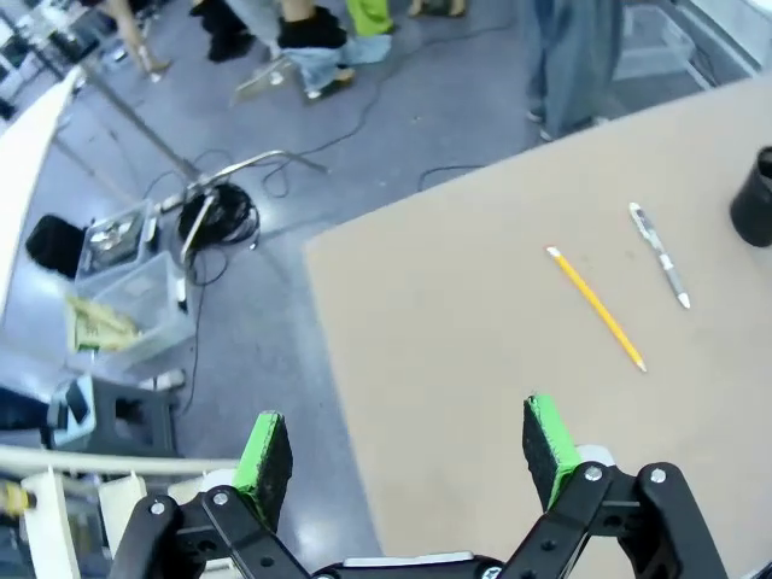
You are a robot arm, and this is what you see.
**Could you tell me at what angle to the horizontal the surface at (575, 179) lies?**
0°.

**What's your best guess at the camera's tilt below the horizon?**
61°.

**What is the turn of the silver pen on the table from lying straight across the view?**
76°.

